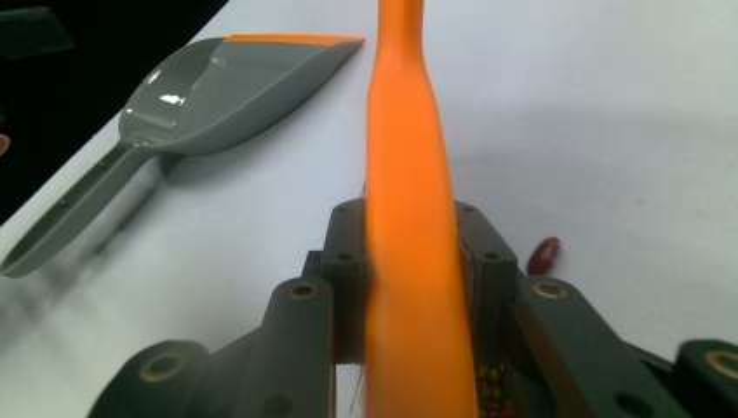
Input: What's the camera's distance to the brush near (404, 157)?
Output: 8.6 cm.
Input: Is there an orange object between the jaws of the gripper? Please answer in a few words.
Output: Yes, there is.
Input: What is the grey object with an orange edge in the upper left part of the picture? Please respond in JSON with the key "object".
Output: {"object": "dustpan"}
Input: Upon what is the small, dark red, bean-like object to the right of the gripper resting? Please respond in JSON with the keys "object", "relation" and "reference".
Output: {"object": "small dark red bean-like object", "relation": "on", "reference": "white surface"}
